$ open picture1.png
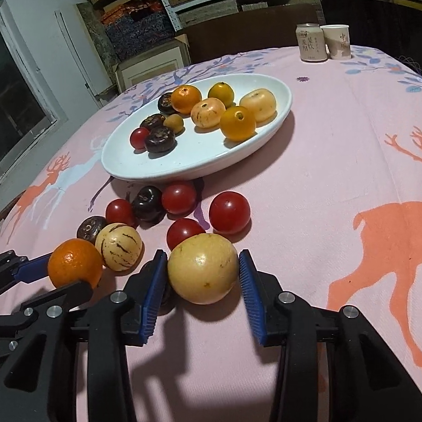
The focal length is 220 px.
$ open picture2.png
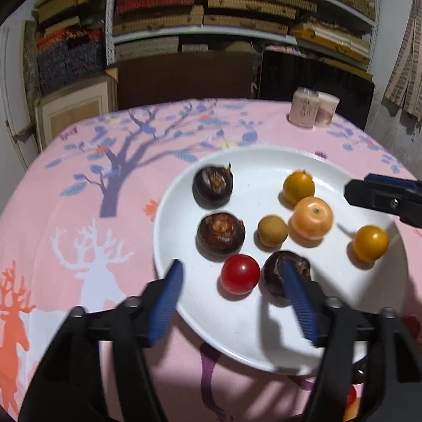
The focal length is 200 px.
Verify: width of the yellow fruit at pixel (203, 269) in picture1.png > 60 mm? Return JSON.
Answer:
{"estimate": false}
